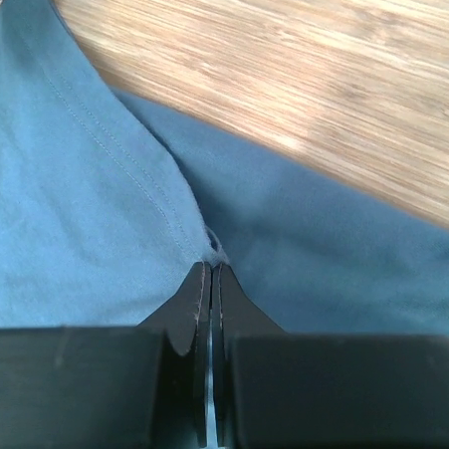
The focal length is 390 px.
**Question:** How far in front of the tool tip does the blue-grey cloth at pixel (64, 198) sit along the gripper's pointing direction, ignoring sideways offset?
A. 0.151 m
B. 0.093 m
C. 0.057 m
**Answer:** C. 0.057 m

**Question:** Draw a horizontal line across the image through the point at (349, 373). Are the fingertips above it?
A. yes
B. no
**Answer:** A. yes

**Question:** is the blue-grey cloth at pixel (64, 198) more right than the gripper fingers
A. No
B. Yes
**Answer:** A. No

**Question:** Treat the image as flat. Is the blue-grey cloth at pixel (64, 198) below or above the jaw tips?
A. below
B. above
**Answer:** B. above

